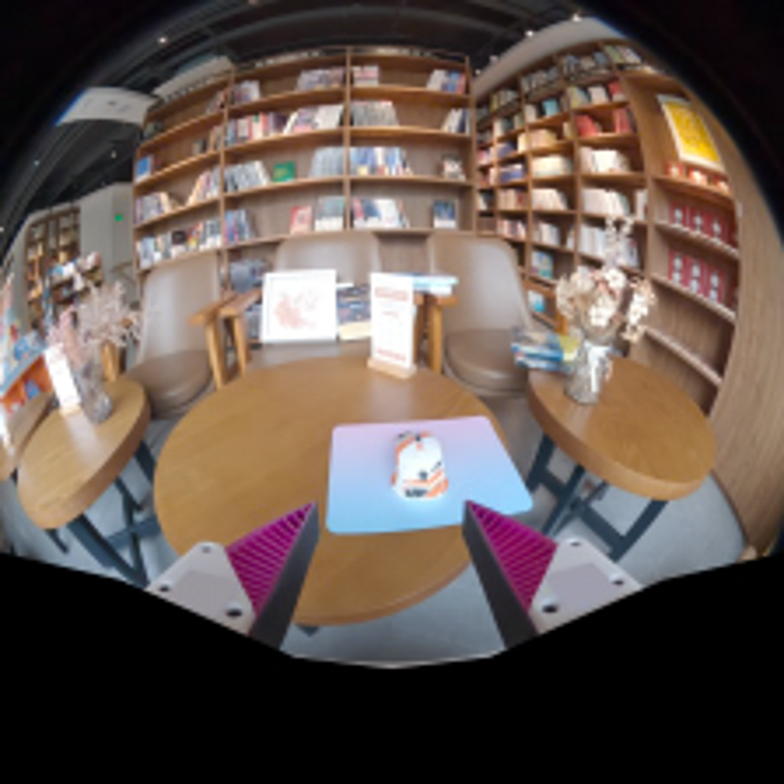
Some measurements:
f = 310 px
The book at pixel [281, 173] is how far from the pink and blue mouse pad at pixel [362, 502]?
About 2198 mm.

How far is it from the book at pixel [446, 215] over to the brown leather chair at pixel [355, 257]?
About 1146 mm.

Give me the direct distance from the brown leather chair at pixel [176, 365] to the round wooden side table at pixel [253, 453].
About 803 mm.

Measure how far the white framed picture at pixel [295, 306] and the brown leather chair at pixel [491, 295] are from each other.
About 812 mm.

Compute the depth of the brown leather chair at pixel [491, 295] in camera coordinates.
About 1235 mm.

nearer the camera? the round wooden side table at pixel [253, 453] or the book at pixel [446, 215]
The round wooden side table.

